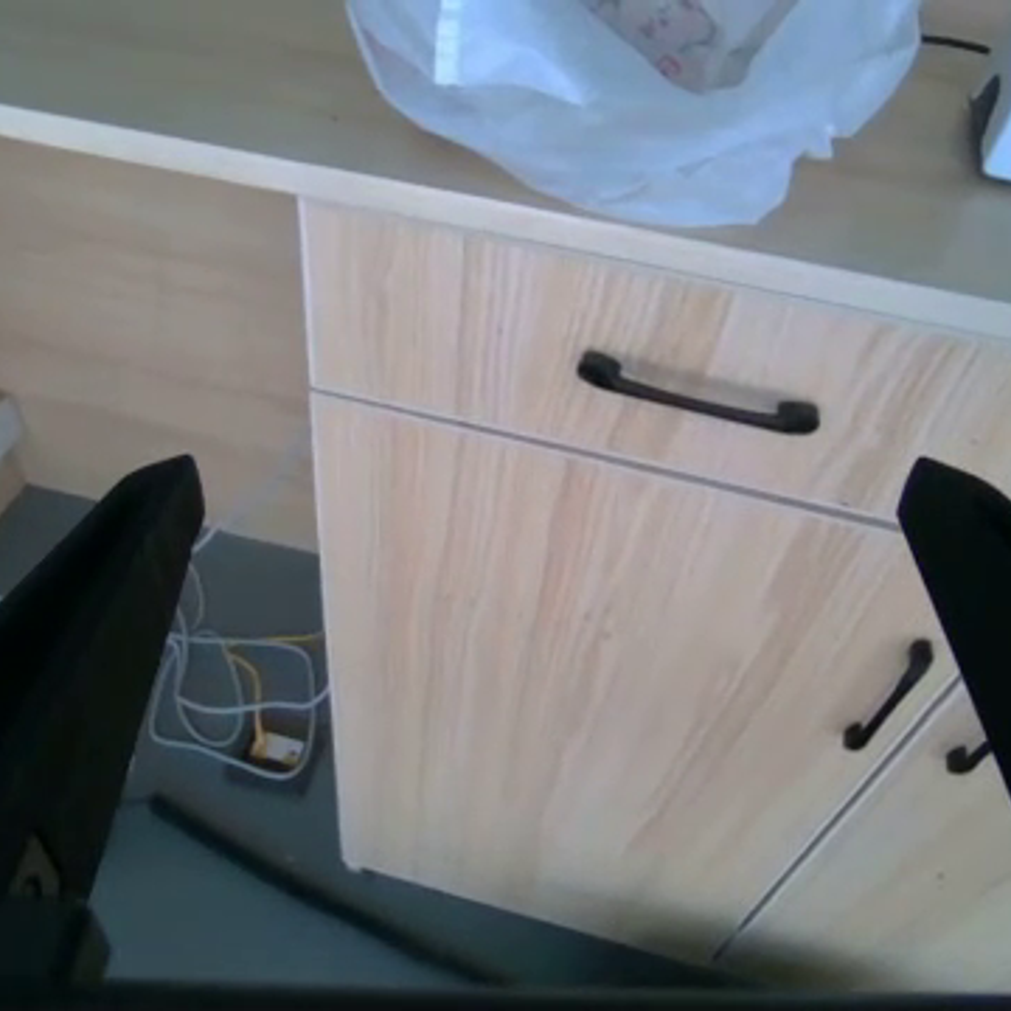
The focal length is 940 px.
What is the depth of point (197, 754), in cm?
126.1
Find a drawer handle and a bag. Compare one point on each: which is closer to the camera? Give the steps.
Drawer handle: pixel (793, 419), depth ≈ 49.0 cm
Bag: pixel (644, 102), depth ≈ 37.9 cm
Comparison: 37.9 < 49.0
Answer: bag
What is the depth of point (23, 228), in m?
1.138
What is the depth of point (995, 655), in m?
0.110
